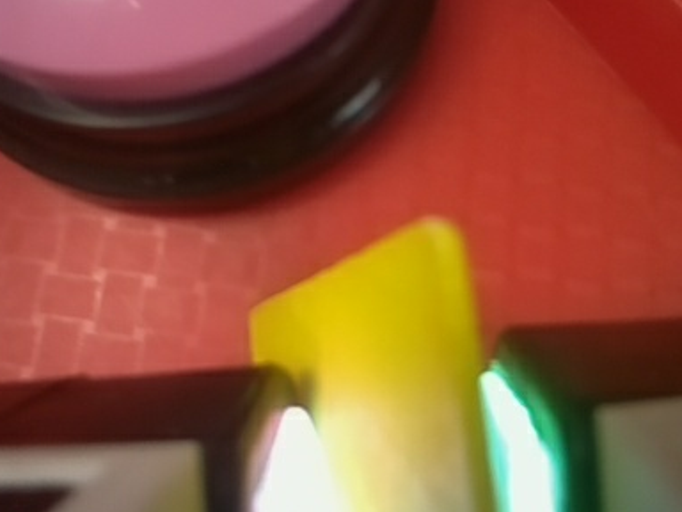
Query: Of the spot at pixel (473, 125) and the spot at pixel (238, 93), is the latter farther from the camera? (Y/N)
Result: N
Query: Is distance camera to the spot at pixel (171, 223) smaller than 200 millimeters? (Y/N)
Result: Y
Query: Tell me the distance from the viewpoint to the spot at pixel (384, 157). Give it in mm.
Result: 98
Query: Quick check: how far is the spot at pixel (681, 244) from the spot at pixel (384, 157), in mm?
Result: 54
